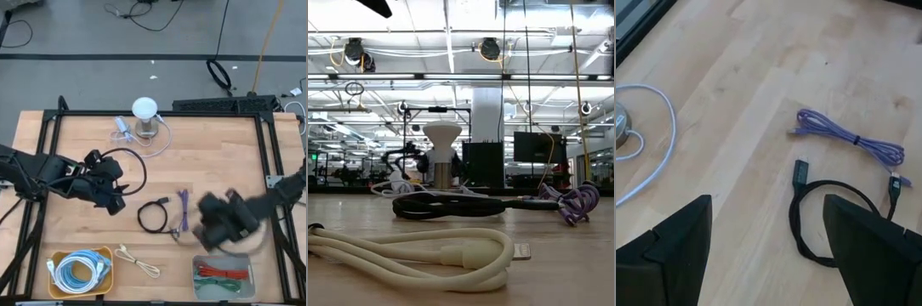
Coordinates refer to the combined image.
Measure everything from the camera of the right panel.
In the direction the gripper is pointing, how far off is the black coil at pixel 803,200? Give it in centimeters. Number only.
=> 23.4
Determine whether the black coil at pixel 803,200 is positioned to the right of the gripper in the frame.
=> Yes
